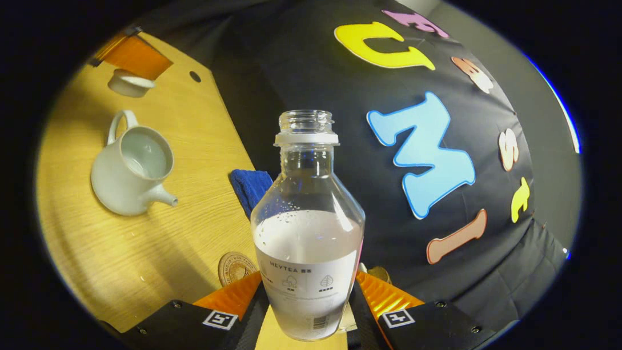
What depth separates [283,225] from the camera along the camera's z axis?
78 millimetres

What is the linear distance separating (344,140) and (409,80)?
1.062ft

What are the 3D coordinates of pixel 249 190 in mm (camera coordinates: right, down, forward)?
(-130, 35, 365)

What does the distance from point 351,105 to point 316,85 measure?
11.4 cm

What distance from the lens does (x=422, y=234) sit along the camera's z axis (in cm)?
42.9

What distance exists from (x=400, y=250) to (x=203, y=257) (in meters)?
0.49

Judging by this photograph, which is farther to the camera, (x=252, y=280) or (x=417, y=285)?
(x=417, y=285)

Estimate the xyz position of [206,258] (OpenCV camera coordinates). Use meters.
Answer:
(-0.139, 0.121, 0.185)

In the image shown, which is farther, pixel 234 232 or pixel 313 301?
pixel 234 232

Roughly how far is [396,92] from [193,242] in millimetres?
590

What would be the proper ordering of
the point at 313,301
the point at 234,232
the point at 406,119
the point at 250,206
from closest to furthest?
the point at 313,301 < the point at 234,232 < the point at 250,206 < the point at 406,119

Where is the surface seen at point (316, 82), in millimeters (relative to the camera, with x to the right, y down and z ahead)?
(16, -287, 433)

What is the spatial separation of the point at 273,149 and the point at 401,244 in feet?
1.51

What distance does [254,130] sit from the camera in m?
0.46

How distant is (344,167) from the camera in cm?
43.5

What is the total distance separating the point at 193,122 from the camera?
33.4 centimetres

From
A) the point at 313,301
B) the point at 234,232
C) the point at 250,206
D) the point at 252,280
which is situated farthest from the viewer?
the point at 250,206

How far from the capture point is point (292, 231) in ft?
0.25

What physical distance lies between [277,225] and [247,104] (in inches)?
19.30

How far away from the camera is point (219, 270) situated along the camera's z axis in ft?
0.61

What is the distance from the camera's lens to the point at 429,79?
1.396 ft

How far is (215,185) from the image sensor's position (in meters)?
0.31

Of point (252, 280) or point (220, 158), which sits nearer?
point (252, 280)
